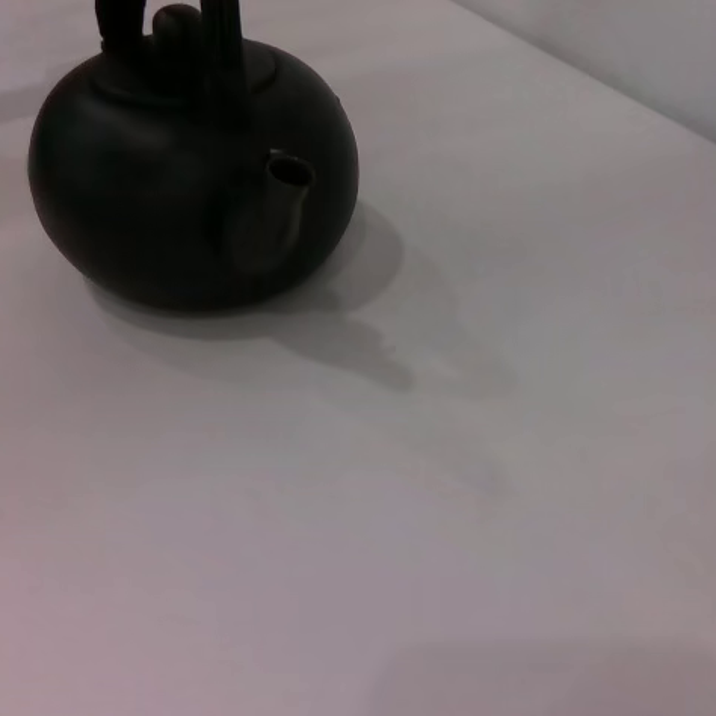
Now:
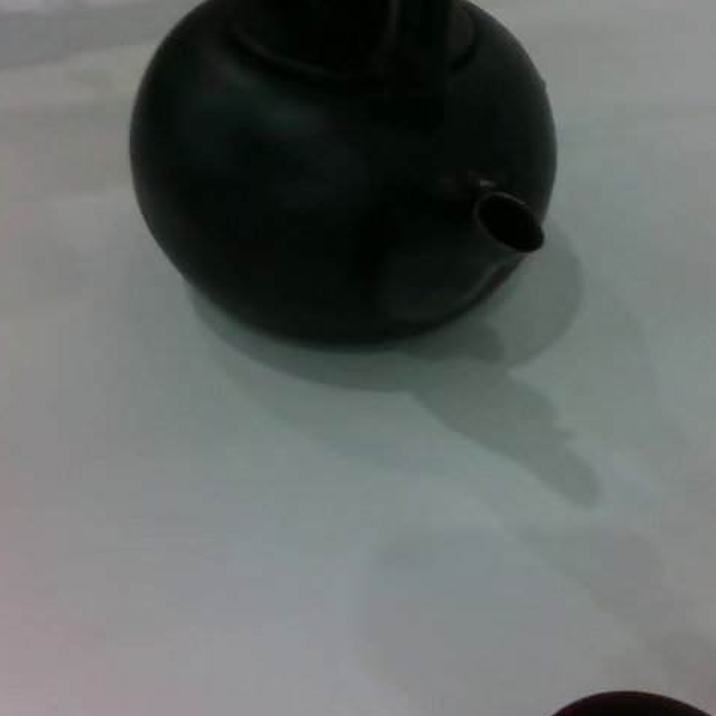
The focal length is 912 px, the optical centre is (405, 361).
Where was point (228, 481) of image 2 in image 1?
[132, 411]
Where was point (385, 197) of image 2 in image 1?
[218, 181]
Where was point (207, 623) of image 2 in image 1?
[123, 497]
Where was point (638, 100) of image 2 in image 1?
[447, 121]
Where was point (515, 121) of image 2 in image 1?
[313, 123]
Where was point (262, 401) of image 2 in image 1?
[154, 358]
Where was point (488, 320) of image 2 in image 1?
[330, 285]
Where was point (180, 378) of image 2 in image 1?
[89, 351]
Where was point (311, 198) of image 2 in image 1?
[165, 190]
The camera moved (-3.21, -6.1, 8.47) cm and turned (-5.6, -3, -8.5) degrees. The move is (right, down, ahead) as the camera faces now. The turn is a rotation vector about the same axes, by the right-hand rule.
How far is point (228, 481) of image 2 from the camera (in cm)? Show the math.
In image 1: (132, 411)
Lens distortion: small
With the camera's turn undone = (132, 411) rotated by (5.6, 3, 8.5) degrees = (185, 285)
Disparity in y = 285 − 481 = -196 px
Pixels from centre = 285 − 361 = -76 px
Depth = (focal length × move down − pixels from centre × move ahead) / disparity = (912 × (-6.1) − (-76) × 8.47) / (-196) = (-5563.2 − (-643.72)) / (-196) = -4919.48 / (-196) = 25.1 cm
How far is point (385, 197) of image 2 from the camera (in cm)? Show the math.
In image 1: (218, 181)
Lens distortion: small
With the camera's turn undone = (218, 181) rotated by (5.6, 3, 8.5) degrees = (299, 66)
Disparity in y = 66 − 197 = -131 px
Pixels from centre = 66 − 361 = -295 px
Depth = (focal length × move down − pixels from centre × move ahead) / disparity = (912 × (-6.1) − (-295) × 8.47) / (-131) = (-5563.2 − (-2498.65)) / (-131) = -3064.55 / (-131) = 23.4 cm
